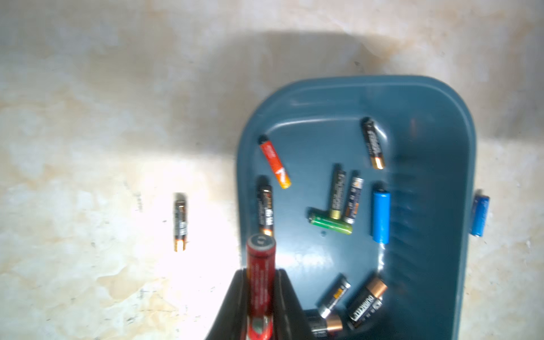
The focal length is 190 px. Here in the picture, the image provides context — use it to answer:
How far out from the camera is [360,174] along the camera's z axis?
0.190m

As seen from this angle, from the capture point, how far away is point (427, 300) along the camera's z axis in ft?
0.541

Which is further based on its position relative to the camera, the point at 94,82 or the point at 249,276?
the point at 94,82

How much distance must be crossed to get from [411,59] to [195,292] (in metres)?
0.300

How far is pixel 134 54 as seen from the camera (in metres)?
0.155

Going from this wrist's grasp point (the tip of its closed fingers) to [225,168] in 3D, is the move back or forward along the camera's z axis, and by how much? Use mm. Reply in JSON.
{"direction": "forward", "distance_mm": 80}

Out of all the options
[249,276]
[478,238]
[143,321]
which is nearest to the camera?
[249,276]

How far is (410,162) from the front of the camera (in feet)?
0.569

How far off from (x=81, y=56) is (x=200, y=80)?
92 millimetres

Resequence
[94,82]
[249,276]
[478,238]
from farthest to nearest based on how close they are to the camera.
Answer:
[478,238], [94,82], [249,276]

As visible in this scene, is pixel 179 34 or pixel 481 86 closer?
pixel 179 34

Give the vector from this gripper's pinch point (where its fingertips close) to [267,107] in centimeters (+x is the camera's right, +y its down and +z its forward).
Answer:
(0.1, -8.4, 1.3)

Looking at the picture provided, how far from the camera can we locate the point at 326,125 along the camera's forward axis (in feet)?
0.586

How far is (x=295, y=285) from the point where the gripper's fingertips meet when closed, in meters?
0.118

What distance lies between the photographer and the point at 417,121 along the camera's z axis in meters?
0.152

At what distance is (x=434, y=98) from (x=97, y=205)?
0.889 feet

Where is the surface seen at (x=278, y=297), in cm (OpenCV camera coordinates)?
(0.6, 4.9, 7.9)

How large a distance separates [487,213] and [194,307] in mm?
337

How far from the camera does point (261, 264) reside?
0.257ft

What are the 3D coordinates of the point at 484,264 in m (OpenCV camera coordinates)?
(0.261, 0.105, 0.226)

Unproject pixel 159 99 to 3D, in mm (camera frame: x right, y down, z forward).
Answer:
(-89, -57, 161)

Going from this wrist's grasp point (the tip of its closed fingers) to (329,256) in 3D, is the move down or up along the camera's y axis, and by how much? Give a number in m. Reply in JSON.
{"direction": "down", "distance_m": 0.033}

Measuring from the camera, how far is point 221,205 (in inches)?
7.05

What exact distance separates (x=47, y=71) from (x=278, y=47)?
0.186 meters

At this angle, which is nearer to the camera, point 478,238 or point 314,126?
point 314,126

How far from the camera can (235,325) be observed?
6.4 centimetres

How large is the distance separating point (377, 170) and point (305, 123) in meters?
0.089
